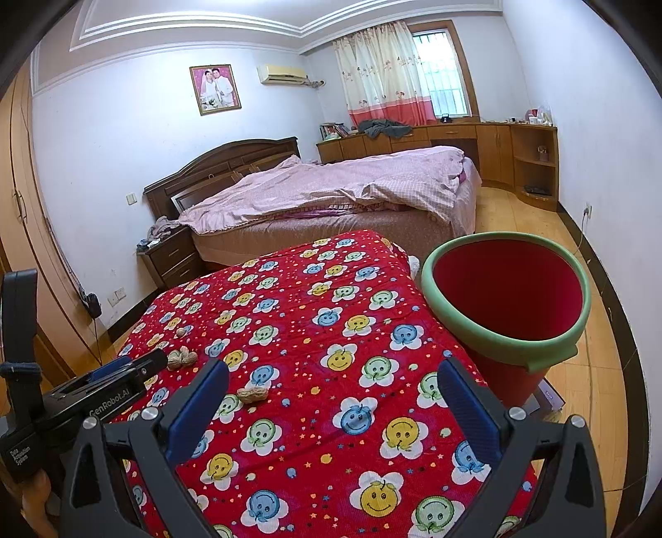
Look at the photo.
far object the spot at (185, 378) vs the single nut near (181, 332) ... The single nut near (181, 332)
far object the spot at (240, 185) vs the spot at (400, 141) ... The spot at (400, 141)
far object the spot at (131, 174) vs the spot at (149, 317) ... The spot at (131, 174)
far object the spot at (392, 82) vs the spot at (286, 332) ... The spot at (392, 82)
